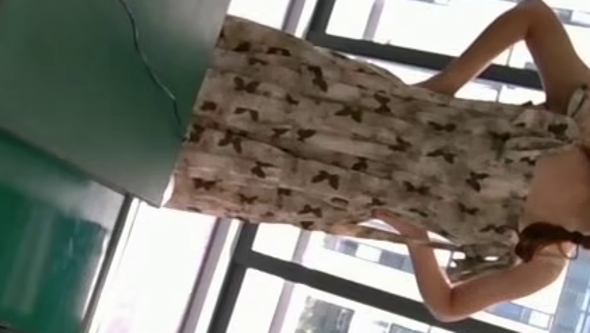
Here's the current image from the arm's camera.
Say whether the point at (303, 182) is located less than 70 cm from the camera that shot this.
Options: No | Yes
No
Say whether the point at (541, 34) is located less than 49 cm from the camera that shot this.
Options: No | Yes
No
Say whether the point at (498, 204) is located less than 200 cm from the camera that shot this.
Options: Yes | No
Yes
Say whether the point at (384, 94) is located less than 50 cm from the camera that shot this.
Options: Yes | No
No
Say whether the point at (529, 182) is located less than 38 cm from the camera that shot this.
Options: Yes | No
No
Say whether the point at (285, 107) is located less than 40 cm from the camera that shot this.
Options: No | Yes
No
